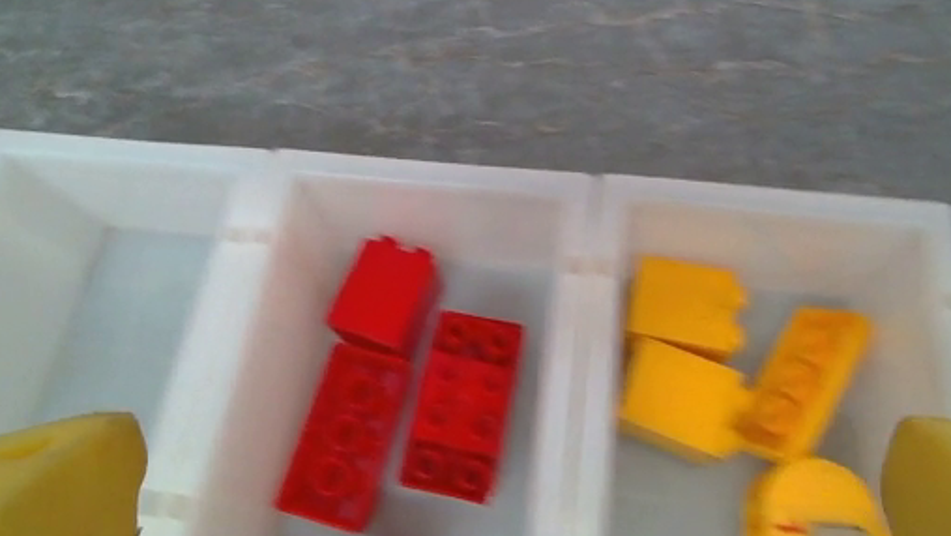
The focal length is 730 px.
I want to know how far the long red lego at 467,388 is from the camera. Roughly is fine. around 0.26 meters
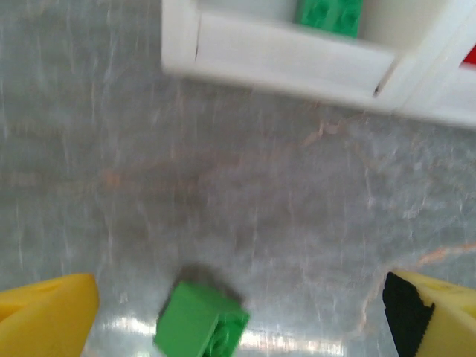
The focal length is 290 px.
I want to know how far the small green brick at 336,16 is from the camera. Roughly is fine. around 0.16 meters
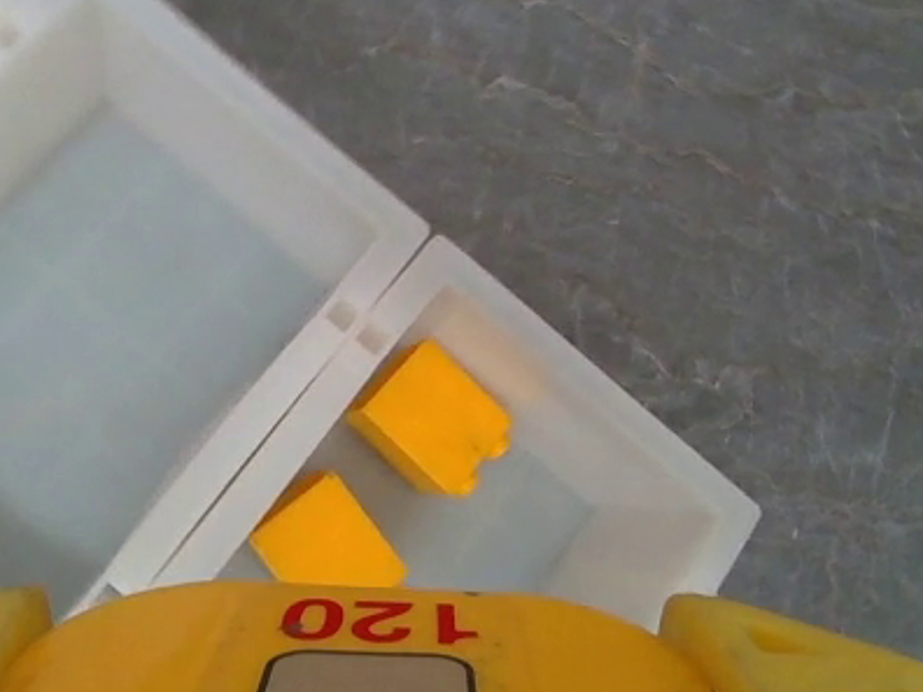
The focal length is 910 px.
I want to know how far the small orange-yellow brick at 318,539 is from the camera. Roughly is fine. around 0.27 meters
